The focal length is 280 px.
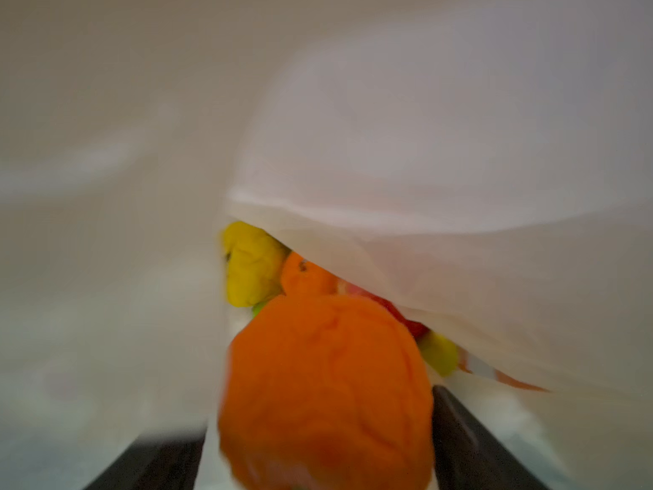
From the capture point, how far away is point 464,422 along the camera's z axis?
0.077m

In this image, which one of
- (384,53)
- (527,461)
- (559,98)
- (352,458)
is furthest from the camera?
(384,53)

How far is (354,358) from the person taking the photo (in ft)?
0.283

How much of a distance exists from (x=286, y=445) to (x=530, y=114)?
26.4 centimetres

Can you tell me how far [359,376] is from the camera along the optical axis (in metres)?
0.082

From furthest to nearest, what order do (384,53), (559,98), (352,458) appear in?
1. (384,53)
2. (559,98)
3. (352,458)

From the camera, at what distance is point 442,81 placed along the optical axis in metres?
0.246

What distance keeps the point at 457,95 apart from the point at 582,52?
0.277 ft

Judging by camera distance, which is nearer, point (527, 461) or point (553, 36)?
point (527, 461)

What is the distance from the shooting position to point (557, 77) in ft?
0.714

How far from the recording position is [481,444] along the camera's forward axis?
0.229 ft

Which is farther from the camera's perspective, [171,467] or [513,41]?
[513,41]

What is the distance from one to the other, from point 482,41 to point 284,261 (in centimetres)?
23.8

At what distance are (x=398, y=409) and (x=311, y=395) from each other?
0.95 inches

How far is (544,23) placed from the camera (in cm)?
22.4

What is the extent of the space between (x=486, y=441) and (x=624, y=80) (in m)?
0.264

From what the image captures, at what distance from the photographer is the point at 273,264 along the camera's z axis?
0.750 ft

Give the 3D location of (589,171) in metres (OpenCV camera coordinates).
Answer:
(0.186, -0.049, 0.207)

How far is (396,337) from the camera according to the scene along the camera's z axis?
0.094 m

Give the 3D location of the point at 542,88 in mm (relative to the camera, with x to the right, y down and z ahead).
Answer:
(165, -112, 220)

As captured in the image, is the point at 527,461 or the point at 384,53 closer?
the point at 527,461

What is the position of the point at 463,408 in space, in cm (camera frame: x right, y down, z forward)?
(3.9, 4.3, 8.2)

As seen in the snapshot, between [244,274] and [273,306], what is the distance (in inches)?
5.22
